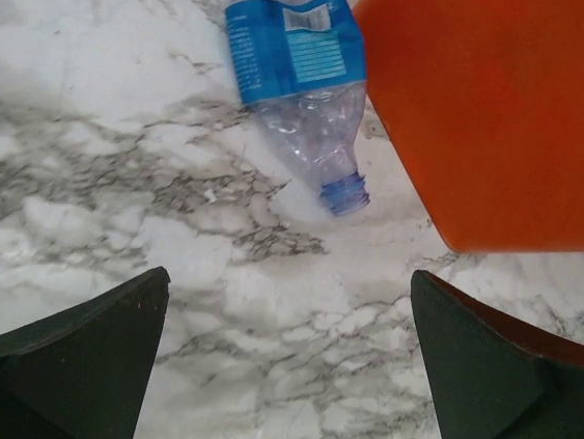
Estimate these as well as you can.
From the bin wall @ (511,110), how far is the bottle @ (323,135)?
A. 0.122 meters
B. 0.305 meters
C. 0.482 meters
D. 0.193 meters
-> A.
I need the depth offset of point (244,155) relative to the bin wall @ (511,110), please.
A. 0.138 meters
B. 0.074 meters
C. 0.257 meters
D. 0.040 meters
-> D.
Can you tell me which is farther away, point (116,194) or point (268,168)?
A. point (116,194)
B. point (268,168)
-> B.
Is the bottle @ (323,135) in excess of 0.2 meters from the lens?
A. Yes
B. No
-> A.
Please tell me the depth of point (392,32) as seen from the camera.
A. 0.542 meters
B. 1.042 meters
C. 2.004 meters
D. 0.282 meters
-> D.
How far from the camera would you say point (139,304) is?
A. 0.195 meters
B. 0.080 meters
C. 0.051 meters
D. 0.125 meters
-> D.
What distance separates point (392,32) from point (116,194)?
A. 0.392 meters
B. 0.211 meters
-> B.
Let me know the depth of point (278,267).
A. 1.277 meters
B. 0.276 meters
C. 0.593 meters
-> B.
